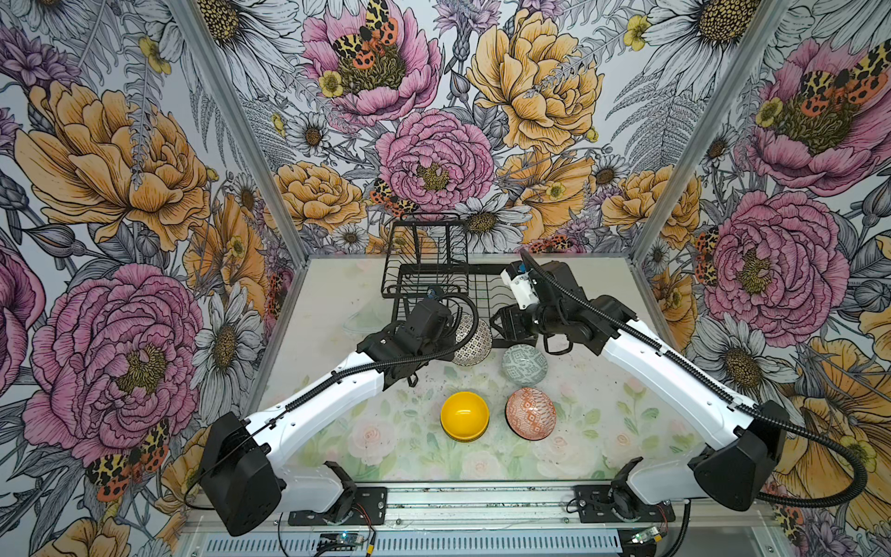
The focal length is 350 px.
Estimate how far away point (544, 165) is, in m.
1.015
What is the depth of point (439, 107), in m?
0.898
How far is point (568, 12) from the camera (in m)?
0.756
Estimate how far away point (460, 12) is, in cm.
75.4
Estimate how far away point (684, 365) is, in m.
0.464
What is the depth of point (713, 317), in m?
0.920
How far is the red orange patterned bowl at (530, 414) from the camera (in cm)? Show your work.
Real size ≈ 11.9 cm
Endpoints: (530, 387), (530, 440)
Size in the image = 440 − 387 = 53 px
Distance = focal length × real size / size in the image = 350 × 11.9 / 53 = 78.6 cm
